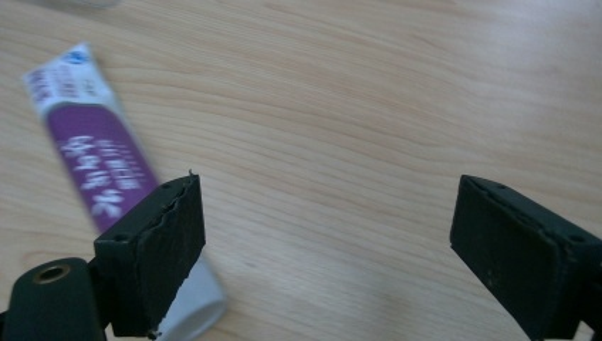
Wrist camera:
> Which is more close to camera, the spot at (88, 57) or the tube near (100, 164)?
The tube near (100, 164) is closer to the camera.
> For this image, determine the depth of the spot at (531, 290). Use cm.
About 6.6cm from the camera.
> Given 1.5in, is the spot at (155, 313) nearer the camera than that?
No
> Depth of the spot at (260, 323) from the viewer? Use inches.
Estimated at 4.9in.
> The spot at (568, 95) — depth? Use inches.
I'd estimate 7.7in.
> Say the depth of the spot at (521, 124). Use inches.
Its depth is about 7.1in.
